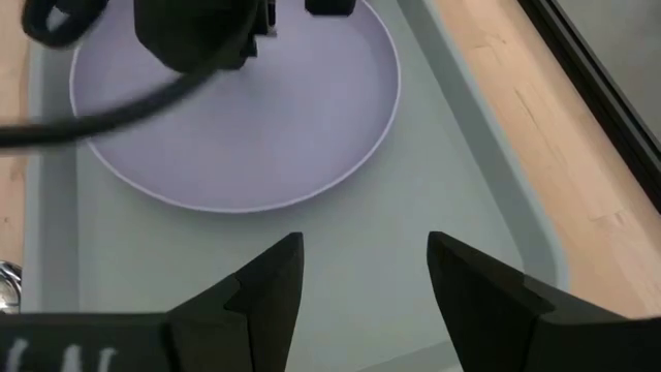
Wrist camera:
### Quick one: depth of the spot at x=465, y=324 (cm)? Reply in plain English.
The depth of the spot at x=465, y=324 is 8.2 cm.

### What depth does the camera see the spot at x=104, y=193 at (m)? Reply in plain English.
Relative to the camera, the spot at x=104, y=193 sits at a depth of 0.251 m.

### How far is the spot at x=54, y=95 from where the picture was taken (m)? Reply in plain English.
The spot at x=54, y=95 lies at roughly 0.260 m from the camera.

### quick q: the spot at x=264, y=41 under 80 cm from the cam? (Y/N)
Y

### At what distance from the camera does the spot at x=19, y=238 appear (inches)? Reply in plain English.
The depth of the spot at x=19, y=238 is 9.2 in.

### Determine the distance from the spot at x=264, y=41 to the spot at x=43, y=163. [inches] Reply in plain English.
The spot at x=264, y=41 and the spot at x=43, y=163 sit about 7.9 in from each other.

